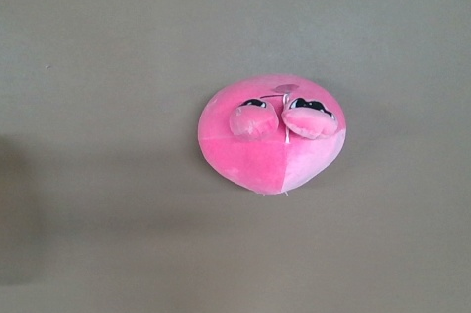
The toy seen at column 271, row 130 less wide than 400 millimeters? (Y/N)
Y.
